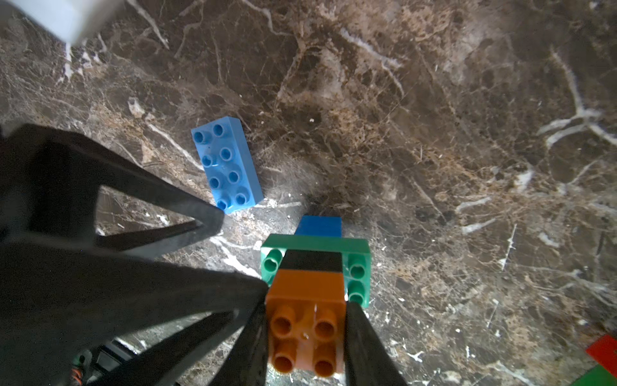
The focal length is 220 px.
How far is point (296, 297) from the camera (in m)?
0.085
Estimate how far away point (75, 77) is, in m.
0.186
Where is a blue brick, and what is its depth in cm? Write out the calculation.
Pixel: (219, 138)
Endpoints: (205, 172), (251, 157)
Size in pixels = √((251 − 205)² + (172 − 157)²) = 48 px
Actual size ≈ 3.6 cm
Depth = focal length × actual size ÷ size in pixels = 220 × 3.6 ÷ 48 = 16.5 cm
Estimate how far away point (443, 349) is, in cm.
18.5
